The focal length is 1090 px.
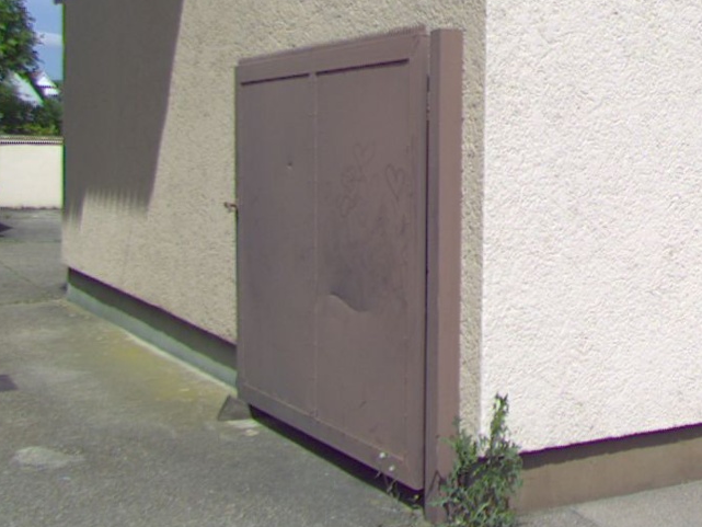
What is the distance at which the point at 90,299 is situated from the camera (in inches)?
433

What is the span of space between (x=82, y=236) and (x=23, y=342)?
6.61 feet

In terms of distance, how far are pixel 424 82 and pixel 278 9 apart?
77.6 inches

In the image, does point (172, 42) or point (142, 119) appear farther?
point (142, 119)

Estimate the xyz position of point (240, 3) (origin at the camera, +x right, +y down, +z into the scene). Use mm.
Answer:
(-651, -1517, 6760)

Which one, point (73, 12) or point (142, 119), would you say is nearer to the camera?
point (142, 119)

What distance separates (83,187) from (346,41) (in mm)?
6391

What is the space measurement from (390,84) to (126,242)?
523 centimetres

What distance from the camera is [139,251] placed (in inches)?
357

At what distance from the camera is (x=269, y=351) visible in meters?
5.96

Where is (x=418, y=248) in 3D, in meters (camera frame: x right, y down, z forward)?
(0.29, -0.06, 4.50)

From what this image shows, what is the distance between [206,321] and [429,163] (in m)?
3.42

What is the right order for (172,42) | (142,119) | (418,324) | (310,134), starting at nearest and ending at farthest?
(418,324) → (310,134) → (172,42) → (142,119)

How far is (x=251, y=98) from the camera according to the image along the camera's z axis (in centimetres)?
612

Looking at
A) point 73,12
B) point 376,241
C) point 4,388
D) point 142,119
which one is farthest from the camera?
point 73,12

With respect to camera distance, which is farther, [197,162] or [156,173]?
[156,173]

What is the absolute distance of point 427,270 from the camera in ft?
14.7

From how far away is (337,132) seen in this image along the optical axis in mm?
5117

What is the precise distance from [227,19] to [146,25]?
1997 mm

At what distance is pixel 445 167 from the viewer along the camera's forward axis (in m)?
4.26

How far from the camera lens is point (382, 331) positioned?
4.82m

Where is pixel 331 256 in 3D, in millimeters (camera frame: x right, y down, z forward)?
(-78, -32, 5271)

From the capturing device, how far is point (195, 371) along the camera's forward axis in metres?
7.64
